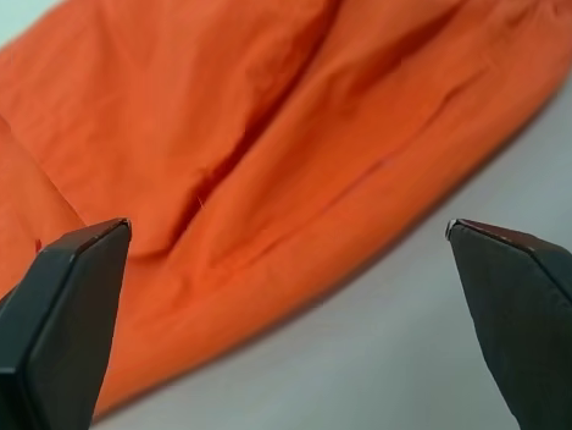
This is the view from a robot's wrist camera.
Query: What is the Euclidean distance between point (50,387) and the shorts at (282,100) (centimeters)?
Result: about 18.6 centimeters
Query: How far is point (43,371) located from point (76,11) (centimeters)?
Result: about 31.8 centimeters
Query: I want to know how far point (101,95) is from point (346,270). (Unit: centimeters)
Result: about 17.9 centimeters
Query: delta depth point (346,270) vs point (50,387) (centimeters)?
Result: about 12.0 centimeters
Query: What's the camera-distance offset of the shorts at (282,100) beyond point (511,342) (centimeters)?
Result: about 14.3 centimeters
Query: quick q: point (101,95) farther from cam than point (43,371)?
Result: yes
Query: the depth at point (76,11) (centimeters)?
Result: about 31.1 centimeters
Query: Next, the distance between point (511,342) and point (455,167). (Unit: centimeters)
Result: about 11.4 centimeters
